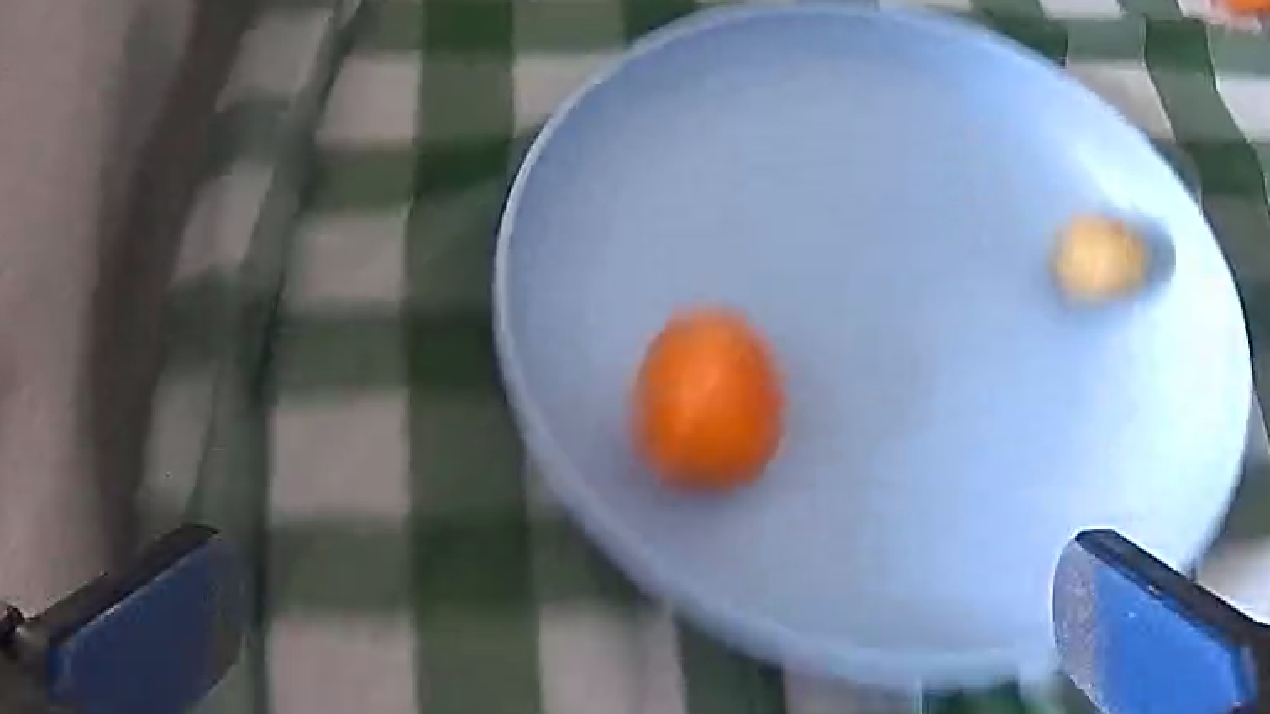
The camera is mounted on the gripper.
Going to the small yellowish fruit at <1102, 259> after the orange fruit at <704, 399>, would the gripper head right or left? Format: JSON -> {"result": "right"}
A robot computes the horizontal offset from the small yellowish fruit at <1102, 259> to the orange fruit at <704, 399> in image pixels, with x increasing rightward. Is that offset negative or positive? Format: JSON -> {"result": "negative"}
